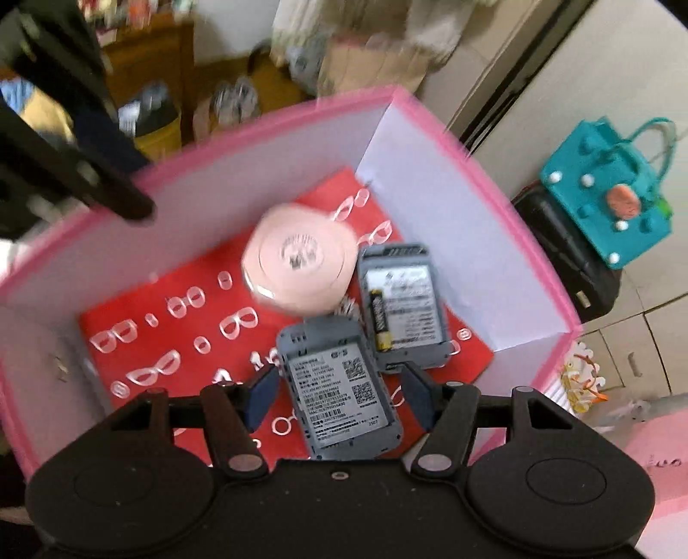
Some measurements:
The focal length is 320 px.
Is the gap between the camera and point (467, 89) smaller than 1500 millimeters? Answer: yes
What is the range offset of point (569, 146) behind point (211, 350)? A rough figure will do. Answer: About 290 millimeters.
Say the depth of point (311, 124). A rough figure will do. Answer: The camera is 176 millimeters from point (311, 124).
